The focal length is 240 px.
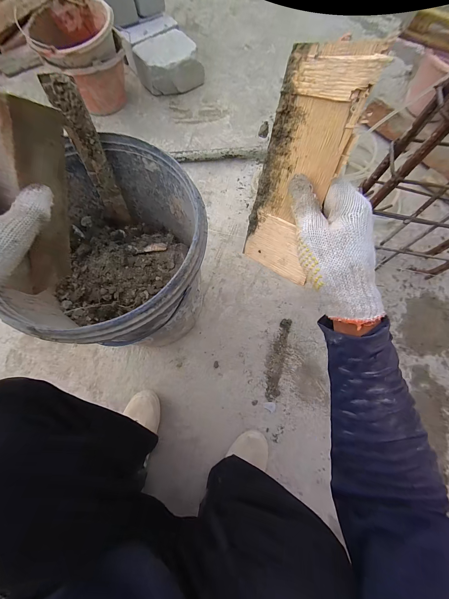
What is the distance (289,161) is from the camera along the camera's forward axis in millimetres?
253

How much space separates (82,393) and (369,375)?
25.52 inches

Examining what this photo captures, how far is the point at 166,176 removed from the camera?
0.389 meters

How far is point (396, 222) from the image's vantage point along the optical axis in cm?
74.2

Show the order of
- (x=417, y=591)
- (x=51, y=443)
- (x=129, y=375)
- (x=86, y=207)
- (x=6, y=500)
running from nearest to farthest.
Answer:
(x=417, y=591)
(x=6, y=500)
(x=51, y=443)
(x=86, y=207)
(x=129, y=375)

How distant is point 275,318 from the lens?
66.9 centimetres

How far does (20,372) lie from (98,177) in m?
0.543

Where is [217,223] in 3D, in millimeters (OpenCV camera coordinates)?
(-21, -239, 747)

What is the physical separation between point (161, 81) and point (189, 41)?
0.155m

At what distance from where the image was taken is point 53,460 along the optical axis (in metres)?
0.336

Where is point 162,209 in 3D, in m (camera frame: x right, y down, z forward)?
(-0.127, -0.184, 0.490)

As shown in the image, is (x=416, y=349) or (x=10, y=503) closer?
(x=10, y=503)

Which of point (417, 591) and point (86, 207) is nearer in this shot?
point (417, 591)

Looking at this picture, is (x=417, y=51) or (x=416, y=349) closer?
(x=416, y=349)

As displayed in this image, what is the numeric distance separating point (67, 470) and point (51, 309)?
0.815 feet

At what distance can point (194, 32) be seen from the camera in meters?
0.953

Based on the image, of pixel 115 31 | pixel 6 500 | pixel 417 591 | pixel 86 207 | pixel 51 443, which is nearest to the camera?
pixel 417 591

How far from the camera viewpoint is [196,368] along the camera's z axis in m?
0.626

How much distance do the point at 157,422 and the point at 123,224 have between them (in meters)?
0.457

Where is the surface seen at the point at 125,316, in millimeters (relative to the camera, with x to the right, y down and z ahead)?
(-117, 20, 283)

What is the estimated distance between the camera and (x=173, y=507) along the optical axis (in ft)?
1.738

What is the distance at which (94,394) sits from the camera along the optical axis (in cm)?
60.9

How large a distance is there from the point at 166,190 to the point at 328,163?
292 millimetres
